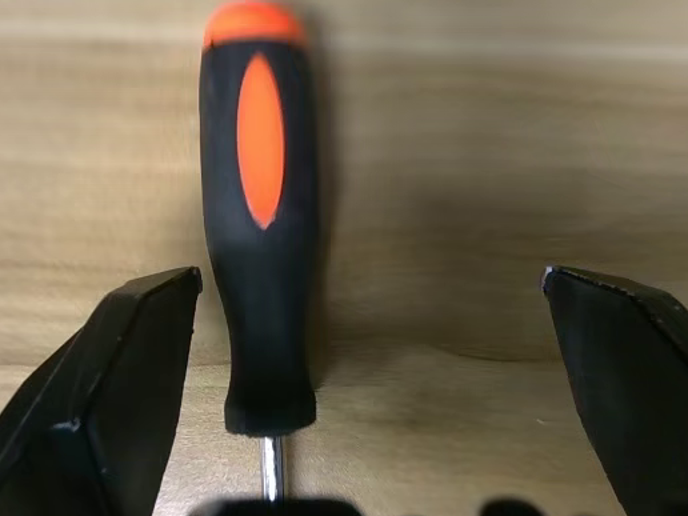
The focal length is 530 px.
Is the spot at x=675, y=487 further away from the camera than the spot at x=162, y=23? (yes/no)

no

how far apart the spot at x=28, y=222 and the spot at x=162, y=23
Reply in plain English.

About 57 mm, straight-line.

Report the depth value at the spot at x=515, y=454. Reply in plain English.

117 mm.

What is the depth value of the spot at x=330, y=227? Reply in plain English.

Roughly 123 mm from the viewpoint.

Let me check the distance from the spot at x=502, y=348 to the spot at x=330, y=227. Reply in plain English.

approx 48 mm

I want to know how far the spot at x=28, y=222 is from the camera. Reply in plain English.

Roughly 119 mm.

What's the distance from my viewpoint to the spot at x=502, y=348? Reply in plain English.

Looks like 120 mm.

